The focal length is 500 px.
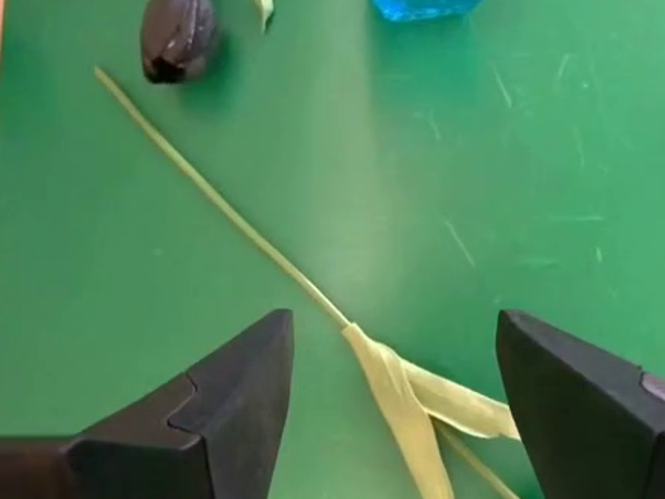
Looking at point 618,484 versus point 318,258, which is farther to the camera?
point 318,258

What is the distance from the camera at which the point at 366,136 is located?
0.233 metres

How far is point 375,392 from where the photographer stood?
210 mm

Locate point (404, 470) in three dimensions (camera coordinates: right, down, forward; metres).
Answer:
(0.032, 0.097, 0.213)

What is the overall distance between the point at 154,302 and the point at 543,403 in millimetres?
195

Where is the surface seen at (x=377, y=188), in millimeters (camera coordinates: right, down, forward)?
(21, -28, 229)

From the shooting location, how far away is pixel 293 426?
0.727ft

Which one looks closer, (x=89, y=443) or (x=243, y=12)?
(x=89, y=443)

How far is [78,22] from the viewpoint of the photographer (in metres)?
0.260

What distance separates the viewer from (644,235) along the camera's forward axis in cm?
21.1

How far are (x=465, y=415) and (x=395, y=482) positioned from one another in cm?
4.7

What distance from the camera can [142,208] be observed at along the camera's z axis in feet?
0.797

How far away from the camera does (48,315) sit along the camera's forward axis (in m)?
0.243

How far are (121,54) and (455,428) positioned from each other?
24.2cm

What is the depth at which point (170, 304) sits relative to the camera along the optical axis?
0.772 feet

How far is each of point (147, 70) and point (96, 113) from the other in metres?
0.043

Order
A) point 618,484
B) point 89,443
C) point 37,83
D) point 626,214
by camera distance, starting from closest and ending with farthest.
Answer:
point 89,443 → point 618,484 → point 626,214 → point 37,83

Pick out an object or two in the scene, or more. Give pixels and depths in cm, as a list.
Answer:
- leafy green stem (302, 281): 22.7 cm
